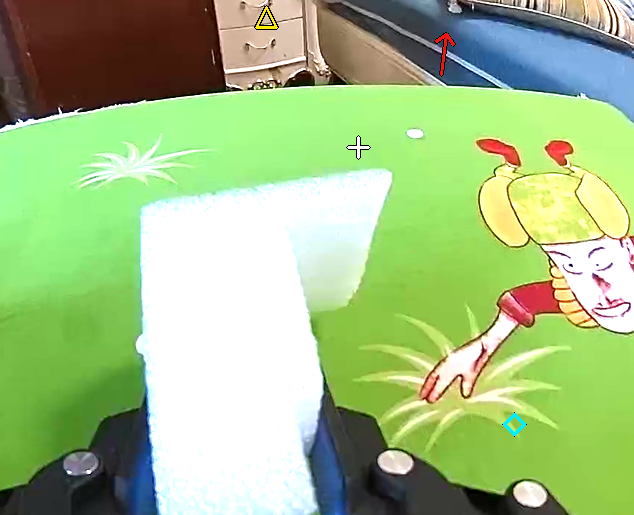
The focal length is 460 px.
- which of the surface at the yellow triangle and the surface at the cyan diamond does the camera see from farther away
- the surface at the yellow triangle
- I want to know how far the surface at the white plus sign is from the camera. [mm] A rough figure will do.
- 257 mm
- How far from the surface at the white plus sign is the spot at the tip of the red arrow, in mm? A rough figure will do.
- 951 mm
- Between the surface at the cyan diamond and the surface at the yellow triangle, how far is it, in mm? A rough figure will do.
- 1484 mm
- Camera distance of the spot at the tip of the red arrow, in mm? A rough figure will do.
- 1012 mm
